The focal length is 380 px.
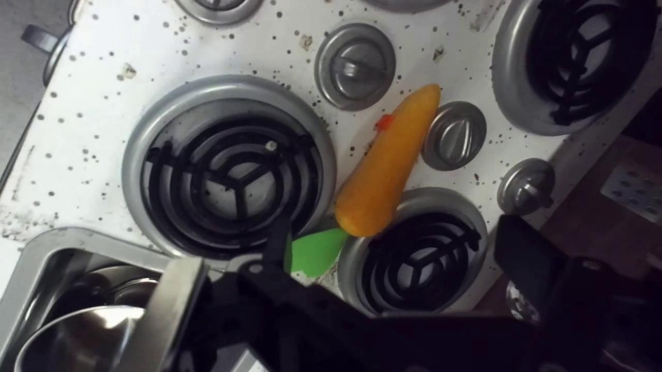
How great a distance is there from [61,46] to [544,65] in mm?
301

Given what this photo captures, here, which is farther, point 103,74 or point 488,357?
point 103,74

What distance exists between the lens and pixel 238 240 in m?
0.257

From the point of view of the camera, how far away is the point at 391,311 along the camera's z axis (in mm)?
328

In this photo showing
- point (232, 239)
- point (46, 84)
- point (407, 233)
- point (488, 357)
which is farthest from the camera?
point (407, 233)

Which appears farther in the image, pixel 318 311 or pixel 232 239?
pixel 232 239

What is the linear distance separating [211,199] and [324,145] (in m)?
0.081

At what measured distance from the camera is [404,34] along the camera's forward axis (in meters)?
0.243

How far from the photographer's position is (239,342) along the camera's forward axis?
0.114 m

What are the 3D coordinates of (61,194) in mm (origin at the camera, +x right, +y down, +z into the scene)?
(-161, 5, 227)

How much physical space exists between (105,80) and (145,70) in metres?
0.021

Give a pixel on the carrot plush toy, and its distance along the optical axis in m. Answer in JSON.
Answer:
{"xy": [388, 165], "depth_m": 0.248}

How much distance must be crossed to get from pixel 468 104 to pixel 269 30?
15.0cm

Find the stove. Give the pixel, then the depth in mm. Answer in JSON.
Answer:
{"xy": [88, 155], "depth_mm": 222}

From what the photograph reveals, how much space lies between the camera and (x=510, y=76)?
0.885 ft

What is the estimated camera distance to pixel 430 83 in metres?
0.264

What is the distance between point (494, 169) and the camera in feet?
1.033

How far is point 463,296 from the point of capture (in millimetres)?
371

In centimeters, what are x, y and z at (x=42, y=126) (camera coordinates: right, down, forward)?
(-15.9, -3.3, 21.0)
